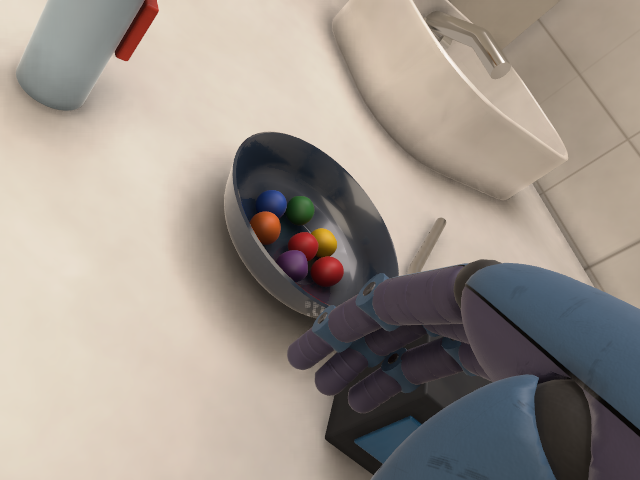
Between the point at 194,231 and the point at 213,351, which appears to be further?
the point at 194,231

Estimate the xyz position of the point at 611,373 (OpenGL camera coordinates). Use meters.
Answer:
(0.044, -0.020, -0.076)

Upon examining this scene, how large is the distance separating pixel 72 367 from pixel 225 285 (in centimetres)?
12.0

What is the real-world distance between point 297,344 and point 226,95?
0.338 metres

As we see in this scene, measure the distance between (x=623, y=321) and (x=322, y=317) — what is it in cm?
13.5

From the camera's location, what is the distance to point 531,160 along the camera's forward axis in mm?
822

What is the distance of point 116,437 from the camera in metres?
0.249

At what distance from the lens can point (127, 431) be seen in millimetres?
255

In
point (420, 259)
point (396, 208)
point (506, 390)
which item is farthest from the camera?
point (396, 208)

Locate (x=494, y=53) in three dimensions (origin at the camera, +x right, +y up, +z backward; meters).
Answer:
(0.286, 0.306, -0.819)

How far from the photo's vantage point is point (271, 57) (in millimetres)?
598

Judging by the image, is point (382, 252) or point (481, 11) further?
point (481, 11)

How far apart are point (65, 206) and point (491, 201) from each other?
748 millimetres

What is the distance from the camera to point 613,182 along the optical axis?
1.065m

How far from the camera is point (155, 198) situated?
35.2cm

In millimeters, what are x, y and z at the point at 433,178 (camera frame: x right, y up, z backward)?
(171, 93, -752)

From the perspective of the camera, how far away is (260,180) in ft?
1.380

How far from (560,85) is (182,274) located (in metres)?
1.135

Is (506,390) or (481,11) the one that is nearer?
(506,390)

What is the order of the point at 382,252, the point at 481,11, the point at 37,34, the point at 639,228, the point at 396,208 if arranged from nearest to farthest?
1. the point at 37,34
2. the point at 382,252
3. the point at 396,208
4. the point at 639,228
5. the point at 481,11

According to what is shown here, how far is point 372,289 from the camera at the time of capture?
0.602 ft

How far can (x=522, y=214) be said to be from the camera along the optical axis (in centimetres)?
98.3

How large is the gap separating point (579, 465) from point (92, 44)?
0.324 m
